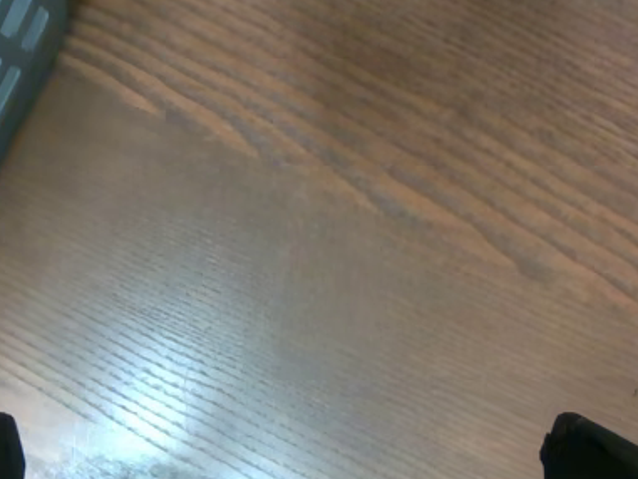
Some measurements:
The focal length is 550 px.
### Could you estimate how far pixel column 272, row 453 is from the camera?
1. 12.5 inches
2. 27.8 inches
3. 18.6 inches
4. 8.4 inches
1. 12.5 inches

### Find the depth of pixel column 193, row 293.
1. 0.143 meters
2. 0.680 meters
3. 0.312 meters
3. 0.312 meters

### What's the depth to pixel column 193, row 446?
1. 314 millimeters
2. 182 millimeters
1. 314 millimeters

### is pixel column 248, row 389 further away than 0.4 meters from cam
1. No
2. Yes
1. No

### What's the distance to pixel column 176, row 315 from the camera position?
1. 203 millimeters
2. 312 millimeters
2. 312 millimeters

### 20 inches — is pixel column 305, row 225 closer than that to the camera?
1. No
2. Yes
2. Yes

